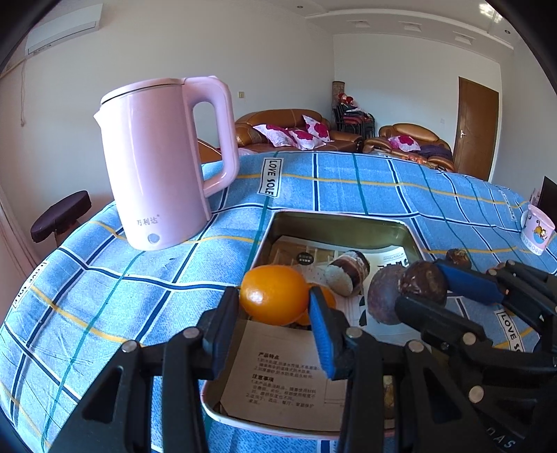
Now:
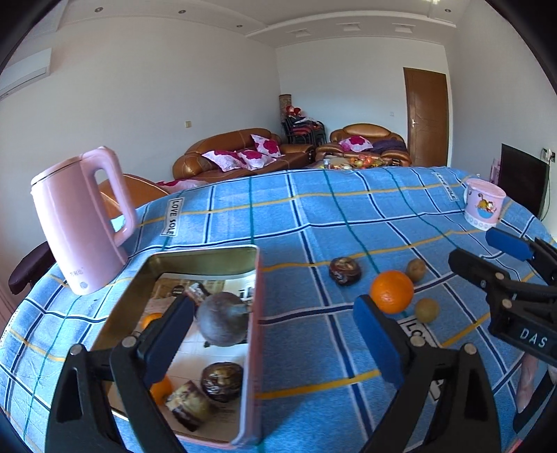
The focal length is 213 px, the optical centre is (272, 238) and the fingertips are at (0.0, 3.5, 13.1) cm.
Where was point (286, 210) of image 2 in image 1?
[393, 195]
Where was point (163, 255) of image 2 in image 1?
[294, 214]
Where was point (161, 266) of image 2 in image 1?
[282, 227]
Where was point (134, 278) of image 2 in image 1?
[267, 235]
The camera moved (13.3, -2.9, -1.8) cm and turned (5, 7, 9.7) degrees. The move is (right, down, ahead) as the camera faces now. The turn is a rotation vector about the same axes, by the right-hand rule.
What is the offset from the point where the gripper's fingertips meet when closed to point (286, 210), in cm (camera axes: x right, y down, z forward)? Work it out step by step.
In image 1: (393, 195)
Lens distortion: too large to triangulate
Depth by eye: about 37.2 cm
Right of the camera = (x - centre x) * depth / focal length = (286 - 272) * 37.2 / 213 = 2.4 cm
Down from the camera = (y - centre y) * depth / focal length = (210 - 238) * 37.2 / 213 = -4.9 cm
Offset = (right, down, depth) - fingertips = (2.4, -4.9, 37.2) - (0.0, 3.5, 13.1) = (2.4, -8.4, 24.1) cm
Between the fingers? no
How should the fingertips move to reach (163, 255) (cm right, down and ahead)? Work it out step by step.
In image 1: (294, 214)
Lens distortion: too large to triangulate
Depth by eye: about 25.1 cm
Right of the camera: about -14.2 cm
Down from the camera: about 2.2 cm
Offset = (right, down, depth) - fingertips = (-14.2, 2.2, 25.1) - (0.0, 3.5, 13.1) = (-14.2, -1.3, 12.0) cm
Between the fingers? no
